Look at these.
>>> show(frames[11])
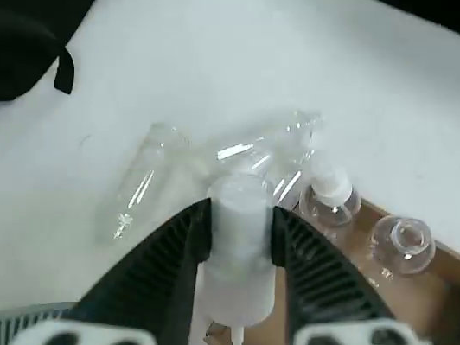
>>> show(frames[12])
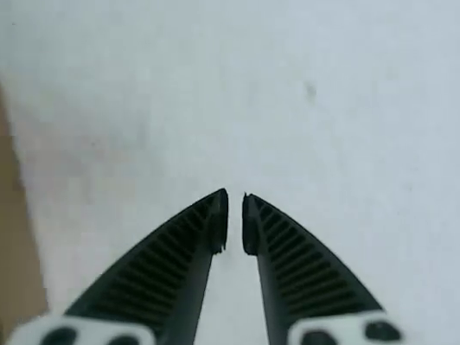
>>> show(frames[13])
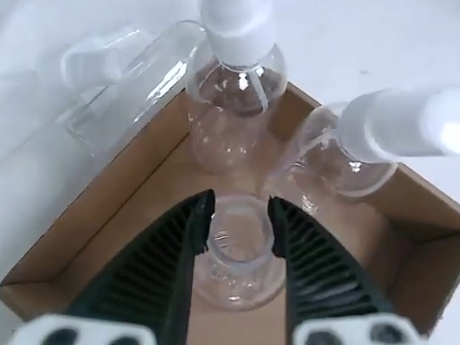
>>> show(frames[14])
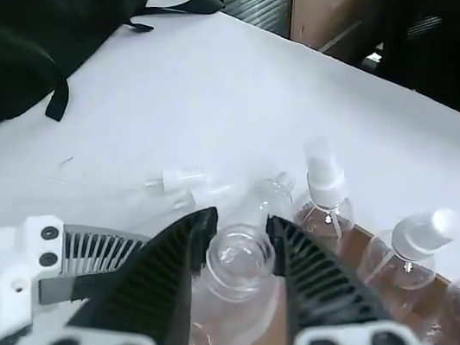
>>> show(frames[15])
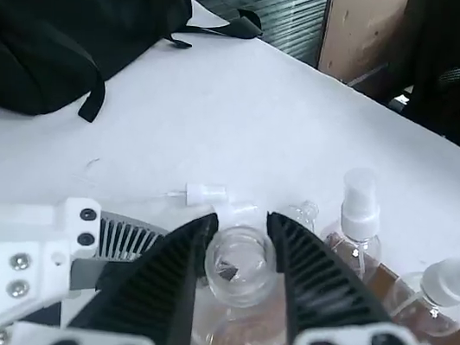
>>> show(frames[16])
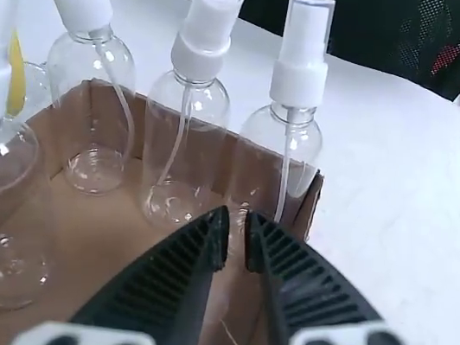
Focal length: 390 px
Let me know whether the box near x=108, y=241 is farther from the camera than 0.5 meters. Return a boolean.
False
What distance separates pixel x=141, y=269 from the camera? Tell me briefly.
The distance from the camera to pixel x=141, y=269 is 0.104 meters.
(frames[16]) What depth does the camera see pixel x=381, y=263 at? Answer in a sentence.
The estimated depth of pixel x=381, y=263 from the camera is 0.255 meters.
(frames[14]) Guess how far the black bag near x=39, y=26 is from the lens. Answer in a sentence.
The distance between the lens and the black bag near x=39, y=26 is 0.474 meters.
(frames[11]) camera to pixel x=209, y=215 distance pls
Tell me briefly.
The z-distance from the camera to pixel x=209, y=215 is 0.135 meters.
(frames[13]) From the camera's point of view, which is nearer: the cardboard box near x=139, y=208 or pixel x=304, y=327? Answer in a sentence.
Between the cardboard box near x=139, y=208 and pixel x=304, y=327, the one closer to the camera is pixel x=304, y=327.
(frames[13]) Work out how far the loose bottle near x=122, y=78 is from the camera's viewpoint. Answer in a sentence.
The distance between the lens and the loose bottle near x=122, y=78 is 0.263 meters.
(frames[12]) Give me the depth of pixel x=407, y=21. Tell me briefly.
In camera coordinates, pixel x=407, y=21 has a depth of 0.212 meters.
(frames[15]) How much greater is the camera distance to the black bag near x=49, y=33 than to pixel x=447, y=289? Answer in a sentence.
Relative to pixel x=447, y=289, the black bag near x=49, y=33 is further back by 0.237 meters.
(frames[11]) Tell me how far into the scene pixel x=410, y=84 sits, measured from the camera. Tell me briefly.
The distance between the lens and pixel x=410, y=84 is 0.409 meters.
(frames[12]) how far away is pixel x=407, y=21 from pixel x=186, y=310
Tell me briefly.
The distance of pixel x=186, y=310 from pixel x=407, y=21 is about 0.195 meters.
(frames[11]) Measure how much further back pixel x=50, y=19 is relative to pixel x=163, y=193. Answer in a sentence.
Subtracting the depth of pixel x=163, y=193 from that of pixel x=50, y=19 gives 0.092 meters.
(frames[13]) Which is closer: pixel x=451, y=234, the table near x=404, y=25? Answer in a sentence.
Comparing pixel x=451, y=234 with the table near x=404, y=25, the nearer to the camera is pixel x=451, y=234.
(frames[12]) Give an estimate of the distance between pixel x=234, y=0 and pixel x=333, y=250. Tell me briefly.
The 3D distance between pixel x=234, y=0 and pixel x=333, y=250 comes to 0.147 meters.
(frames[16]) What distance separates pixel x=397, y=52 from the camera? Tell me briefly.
The photo places pixel x=397, y=52 at a depth of 0.485 meters.
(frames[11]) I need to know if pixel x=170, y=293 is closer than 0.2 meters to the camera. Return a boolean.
True
